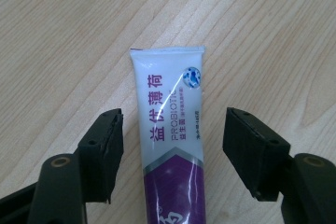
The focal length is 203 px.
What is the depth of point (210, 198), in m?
0.128
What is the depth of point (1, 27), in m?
0.134
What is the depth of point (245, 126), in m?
0.081
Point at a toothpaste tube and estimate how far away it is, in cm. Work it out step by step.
Position in the image: (172, 140)
Opposite edges: (140, 136), (199, 135)
Span in pixels = √((199 − 140)² + (136 − 135)²) = 59 px
Physical span ≈ 3.3 cm
Depth = focal length × physical span ÷ span in pixels = 203 × 3.3 ÷ 59 = 11.4 cm
